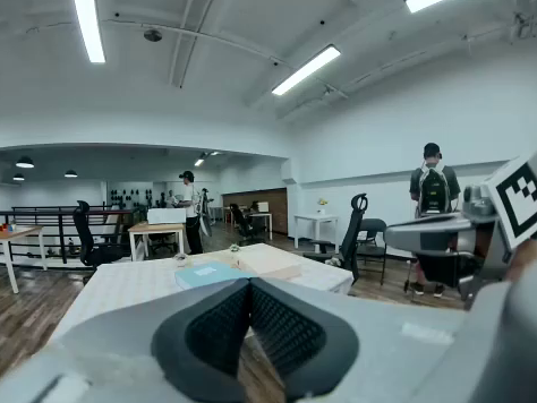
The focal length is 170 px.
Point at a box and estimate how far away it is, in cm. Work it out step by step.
Position in the image: (156, 215)
Edge pixels: (147, 216), (185, 216)
Apparent size = 185 - 147 = 38 px
Actual size ≈ 61.9 cm
Depth = focal length · actual size / apparent size = 170 · 61.9 / 38 = 276.9 cm
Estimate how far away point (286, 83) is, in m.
2.205
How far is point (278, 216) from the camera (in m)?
4.815
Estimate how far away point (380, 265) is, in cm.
217.4
